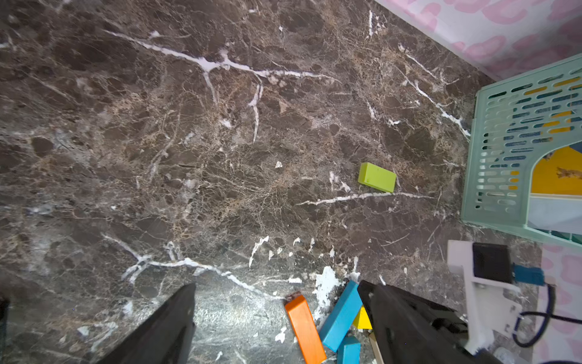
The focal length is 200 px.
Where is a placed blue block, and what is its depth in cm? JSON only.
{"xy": [340, 319], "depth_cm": 29.3}
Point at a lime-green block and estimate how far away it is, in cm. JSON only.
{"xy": [376, 177], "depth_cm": 31.4}
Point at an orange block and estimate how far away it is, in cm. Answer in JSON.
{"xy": [298, 308], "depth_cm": 27.3}
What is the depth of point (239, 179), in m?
0.259
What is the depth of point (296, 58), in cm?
28.7
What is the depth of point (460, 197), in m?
0.408
